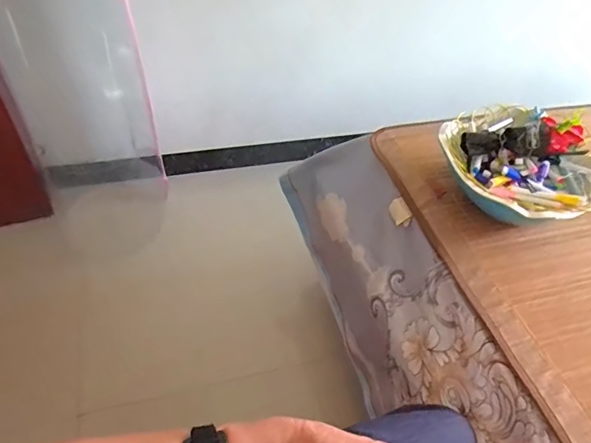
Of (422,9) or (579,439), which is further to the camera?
(422,9)

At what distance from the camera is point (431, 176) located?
86.4 centimetres

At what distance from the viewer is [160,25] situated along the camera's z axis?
3.423ft

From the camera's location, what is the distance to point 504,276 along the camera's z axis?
0.713 meters

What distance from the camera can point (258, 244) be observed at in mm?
1561

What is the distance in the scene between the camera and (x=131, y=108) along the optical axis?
52.81 inches

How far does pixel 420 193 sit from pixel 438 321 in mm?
237

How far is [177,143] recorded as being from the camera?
1484 millimetres

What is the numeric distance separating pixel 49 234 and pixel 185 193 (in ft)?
1.341

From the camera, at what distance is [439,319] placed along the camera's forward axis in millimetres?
724

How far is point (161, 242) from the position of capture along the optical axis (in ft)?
4.934

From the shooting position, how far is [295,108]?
1493 millimetres

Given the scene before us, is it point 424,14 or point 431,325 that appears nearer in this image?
point 431,325

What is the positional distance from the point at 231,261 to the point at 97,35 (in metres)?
0.759

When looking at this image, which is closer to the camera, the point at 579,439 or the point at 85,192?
the point at 579,439

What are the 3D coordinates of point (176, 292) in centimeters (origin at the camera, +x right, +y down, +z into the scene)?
(-39.2, 23.6, 156.6)

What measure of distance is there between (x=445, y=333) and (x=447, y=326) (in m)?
0.012

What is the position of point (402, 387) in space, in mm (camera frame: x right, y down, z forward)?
(172, 267, 733)

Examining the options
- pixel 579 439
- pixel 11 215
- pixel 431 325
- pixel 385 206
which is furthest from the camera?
pixel 11 215

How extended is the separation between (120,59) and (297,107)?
1.749ft

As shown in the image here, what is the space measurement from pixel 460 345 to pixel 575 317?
0.170m

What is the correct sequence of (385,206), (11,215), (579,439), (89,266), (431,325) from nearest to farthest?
1. (579,439)
2. (431,325)
3. (385,206)
4. (11,215)
5. (89,266)

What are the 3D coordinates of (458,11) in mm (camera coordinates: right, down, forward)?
(534, -685, 1560)
